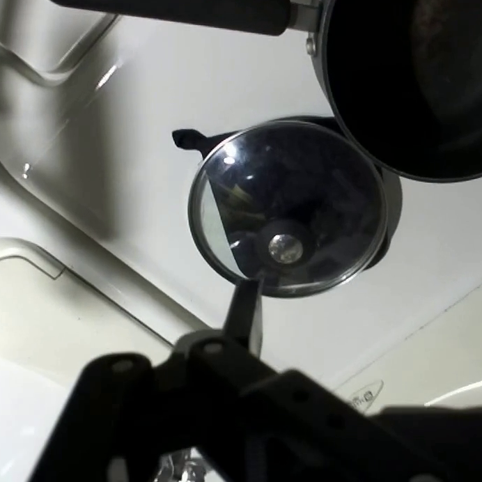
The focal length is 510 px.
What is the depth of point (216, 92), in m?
0.44
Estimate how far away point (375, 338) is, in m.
0.59
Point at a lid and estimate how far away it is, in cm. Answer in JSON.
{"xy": [288, 197], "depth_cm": 48.1}
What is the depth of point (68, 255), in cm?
49.8
